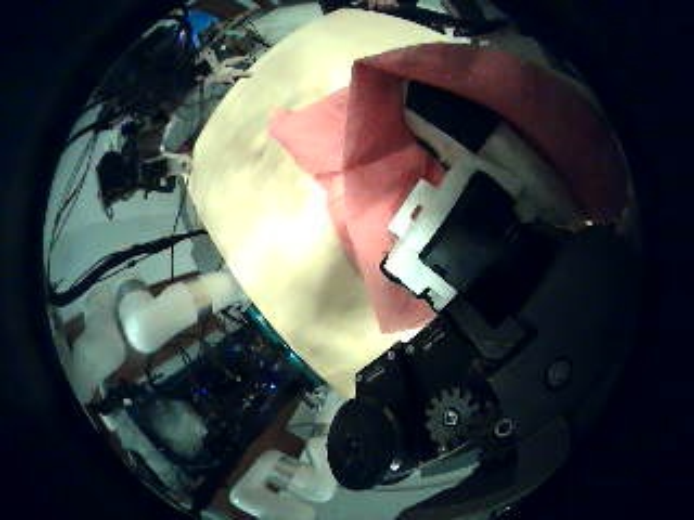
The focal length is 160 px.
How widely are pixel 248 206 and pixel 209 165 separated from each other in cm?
20.9

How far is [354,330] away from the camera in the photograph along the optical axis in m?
0.279

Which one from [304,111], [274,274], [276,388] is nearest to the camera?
[304,111]

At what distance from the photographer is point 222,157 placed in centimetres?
29.6

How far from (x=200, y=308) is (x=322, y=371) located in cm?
30.1

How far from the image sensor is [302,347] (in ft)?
1.076

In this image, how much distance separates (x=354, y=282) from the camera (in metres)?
0.261

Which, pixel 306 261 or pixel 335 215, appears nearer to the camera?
pixel 335 215

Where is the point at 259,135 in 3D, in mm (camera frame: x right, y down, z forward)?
(-165, -241, 258)

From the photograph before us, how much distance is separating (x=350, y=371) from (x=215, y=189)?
0.524 m

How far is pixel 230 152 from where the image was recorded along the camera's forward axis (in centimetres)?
28.6

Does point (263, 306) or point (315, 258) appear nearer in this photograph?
point (315, 258)

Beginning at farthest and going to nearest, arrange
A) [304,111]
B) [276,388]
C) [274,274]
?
[276,388], [274,274], [304,111]

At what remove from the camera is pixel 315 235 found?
0.264 m

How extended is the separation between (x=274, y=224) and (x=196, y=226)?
1973mm

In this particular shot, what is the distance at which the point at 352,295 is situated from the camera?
0.267 m

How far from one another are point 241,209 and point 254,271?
136mm

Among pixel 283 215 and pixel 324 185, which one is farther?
pixel 283 215

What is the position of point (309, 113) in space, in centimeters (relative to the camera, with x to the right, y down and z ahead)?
(-5.1, -22.5, 20.4)

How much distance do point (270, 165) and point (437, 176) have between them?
0.275 meters

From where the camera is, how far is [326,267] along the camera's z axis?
270 mm

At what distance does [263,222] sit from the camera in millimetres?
291

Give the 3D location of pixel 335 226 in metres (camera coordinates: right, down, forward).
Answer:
(-0.009, -0.043, 0.239)
